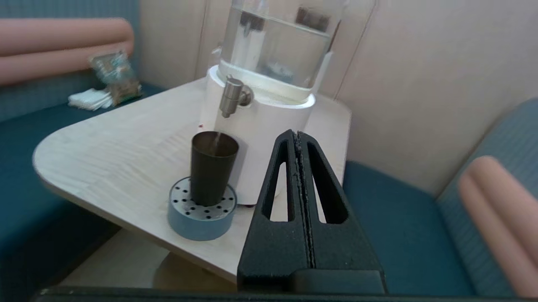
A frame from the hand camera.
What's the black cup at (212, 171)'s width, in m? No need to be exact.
0.07m
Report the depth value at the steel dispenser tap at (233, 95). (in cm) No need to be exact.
40cm
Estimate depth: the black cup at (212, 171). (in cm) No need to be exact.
43cm
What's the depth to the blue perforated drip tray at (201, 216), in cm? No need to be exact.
45cm
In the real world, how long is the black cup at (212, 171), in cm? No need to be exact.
13cm
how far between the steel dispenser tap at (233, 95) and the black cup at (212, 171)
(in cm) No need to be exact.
12cm
